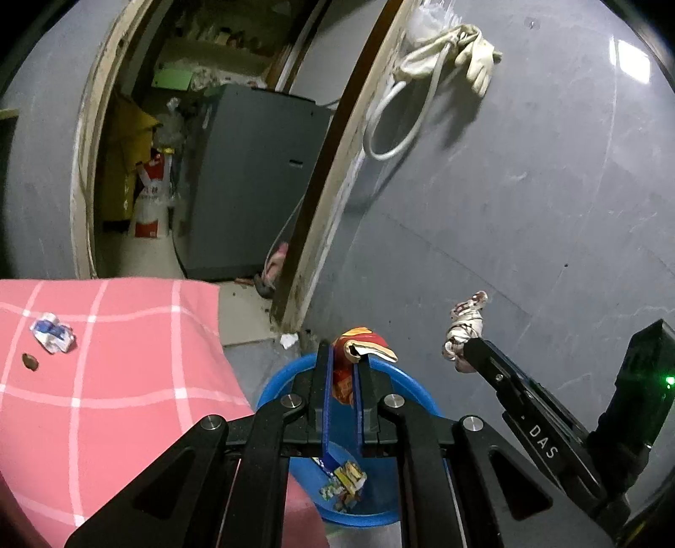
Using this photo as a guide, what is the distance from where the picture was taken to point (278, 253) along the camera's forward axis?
1.144 metres

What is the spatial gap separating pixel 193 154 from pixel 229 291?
0.635 m

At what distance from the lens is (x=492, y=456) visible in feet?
0.157

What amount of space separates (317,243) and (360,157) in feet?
1.017

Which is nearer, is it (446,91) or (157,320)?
(157,320)

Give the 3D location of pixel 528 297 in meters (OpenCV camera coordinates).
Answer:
(0.420, 0.029, 0.463)

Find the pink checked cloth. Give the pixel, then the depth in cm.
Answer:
[126, 379], 15.0 cm

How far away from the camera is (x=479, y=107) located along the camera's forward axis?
49.1cm

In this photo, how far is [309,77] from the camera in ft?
3.708

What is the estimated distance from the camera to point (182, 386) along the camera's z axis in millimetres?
164

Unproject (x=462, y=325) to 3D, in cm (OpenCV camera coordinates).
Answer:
(8.9, 3.0, 17.1)

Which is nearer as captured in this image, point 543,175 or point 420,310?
point 543,175

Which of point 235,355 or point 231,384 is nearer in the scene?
point 231,384

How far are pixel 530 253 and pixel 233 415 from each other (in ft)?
1.983

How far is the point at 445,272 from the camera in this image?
2.059 feet

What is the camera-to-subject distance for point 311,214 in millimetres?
815

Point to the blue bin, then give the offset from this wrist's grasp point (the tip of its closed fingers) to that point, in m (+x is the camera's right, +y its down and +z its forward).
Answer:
(274,390), offset (-0.084, 0.103, 0.179)

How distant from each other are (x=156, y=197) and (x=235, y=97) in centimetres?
79.7

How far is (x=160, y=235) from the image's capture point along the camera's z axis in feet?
4.009
